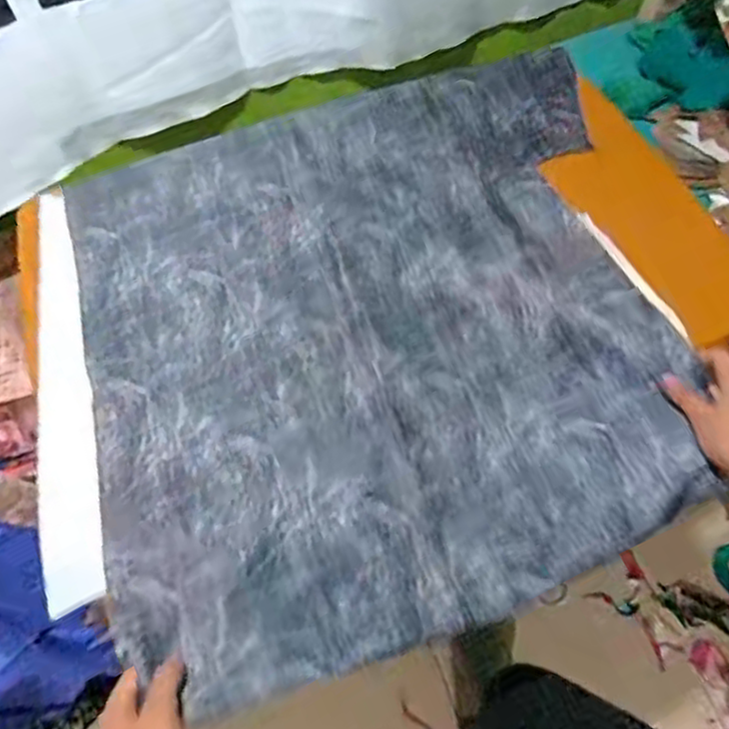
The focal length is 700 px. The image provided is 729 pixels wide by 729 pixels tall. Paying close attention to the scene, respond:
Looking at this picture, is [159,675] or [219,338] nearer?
[159,675]

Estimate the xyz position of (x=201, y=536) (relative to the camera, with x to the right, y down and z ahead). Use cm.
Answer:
(-13.5, 13.8, 62.0)

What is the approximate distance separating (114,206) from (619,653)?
3.642 feet

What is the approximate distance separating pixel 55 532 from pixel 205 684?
7.84 inches

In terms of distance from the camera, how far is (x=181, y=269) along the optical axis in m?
0.766

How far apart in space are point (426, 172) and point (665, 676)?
98.7 cm

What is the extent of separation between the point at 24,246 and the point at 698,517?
119.4 centimetres

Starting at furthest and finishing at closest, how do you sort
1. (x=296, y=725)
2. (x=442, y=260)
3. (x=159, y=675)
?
1. (x=296, y=725)
2. (x=442, y=260)
3. (x=159, y=675)

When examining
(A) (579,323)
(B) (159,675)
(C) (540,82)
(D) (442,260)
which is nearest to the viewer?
(B) (159,675)

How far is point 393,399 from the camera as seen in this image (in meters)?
0.685

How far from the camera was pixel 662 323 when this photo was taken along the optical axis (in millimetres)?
627

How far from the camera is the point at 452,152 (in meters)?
0.834

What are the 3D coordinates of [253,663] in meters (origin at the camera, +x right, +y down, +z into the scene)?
(-0.081, 0.217, 0.565)

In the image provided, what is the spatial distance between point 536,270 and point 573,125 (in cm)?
26.2

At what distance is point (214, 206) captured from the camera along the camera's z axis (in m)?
0.806

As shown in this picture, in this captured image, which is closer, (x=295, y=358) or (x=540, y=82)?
(x=295, y=358)

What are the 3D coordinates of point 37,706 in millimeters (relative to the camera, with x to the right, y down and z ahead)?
(-352, 361, 840)

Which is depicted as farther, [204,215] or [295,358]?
[204,215]

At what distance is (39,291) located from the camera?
2.504 ft

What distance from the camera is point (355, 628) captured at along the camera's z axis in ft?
1.941

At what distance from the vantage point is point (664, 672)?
1272mm

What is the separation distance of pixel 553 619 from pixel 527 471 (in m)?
0.765

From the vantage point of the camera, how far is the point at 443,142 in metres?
0.842
